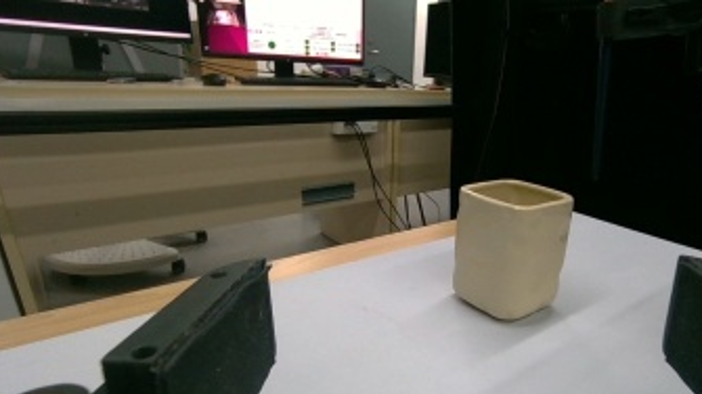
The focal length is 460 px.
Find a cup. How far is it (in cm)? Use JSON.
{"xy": [512, 216], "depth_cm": 36.3}
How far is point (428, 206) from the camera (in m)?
2.179
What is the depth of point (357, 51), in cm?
188.3
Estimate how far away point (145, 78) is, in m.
1.376
